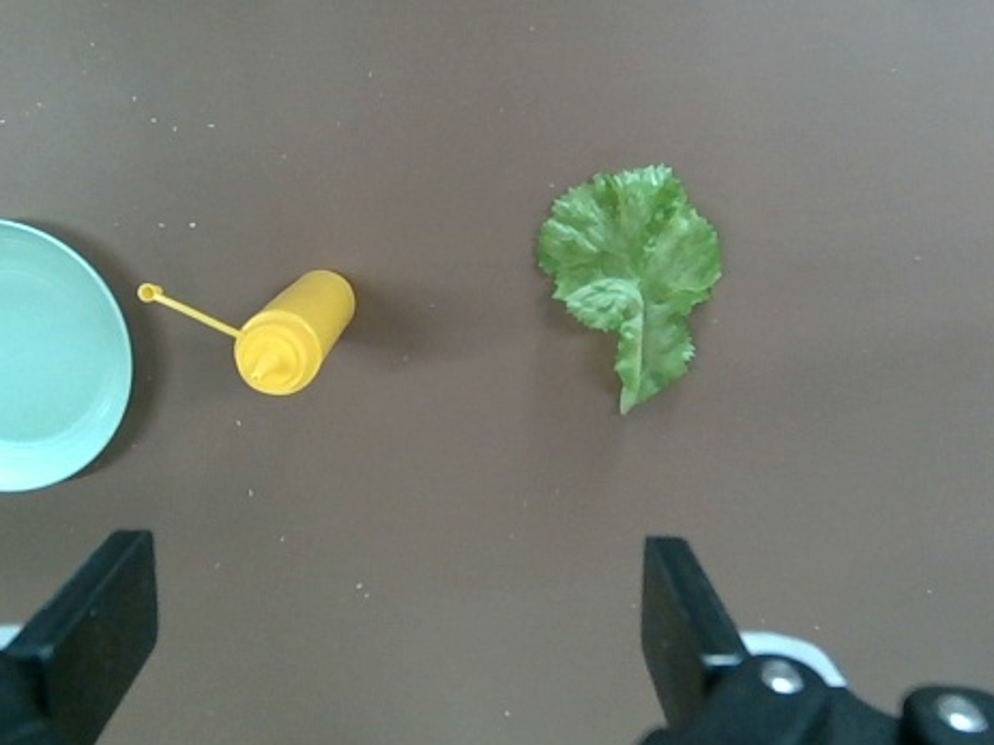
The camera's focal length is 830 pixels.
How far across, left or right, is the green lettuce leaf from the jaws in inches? right 4.9 inches
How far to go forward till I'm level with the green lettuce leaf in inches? 16.1 inches
